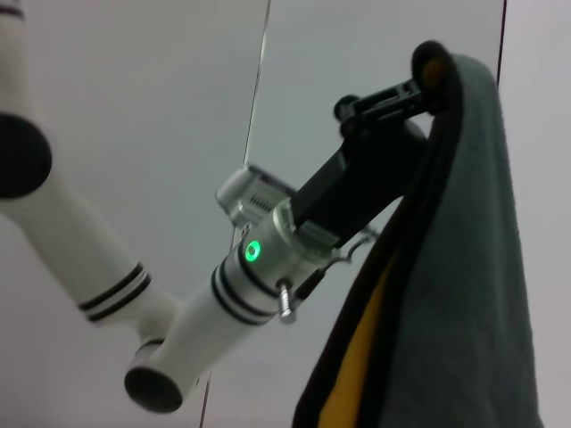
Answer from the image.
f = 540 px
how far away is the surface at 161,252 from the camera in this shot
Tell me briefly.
Roughly 69.7 centimetres.

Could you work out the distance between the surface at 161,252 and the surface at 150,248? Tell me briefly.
I'd say 1.5 centimetres.

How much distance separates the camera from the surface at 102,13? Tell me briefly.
Depth: 69.9 centimetres.

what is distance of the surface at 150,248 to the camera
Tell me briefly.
It's about 69.3 centimetres away.

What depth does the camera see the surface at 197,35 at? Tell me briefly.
I'd say 73.7 centimetres.

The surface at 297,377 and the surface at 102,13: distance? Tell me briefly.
Around 54.4 centimetres.

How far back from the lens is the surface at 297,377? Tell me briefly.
Looks like 74.1 centimetres.

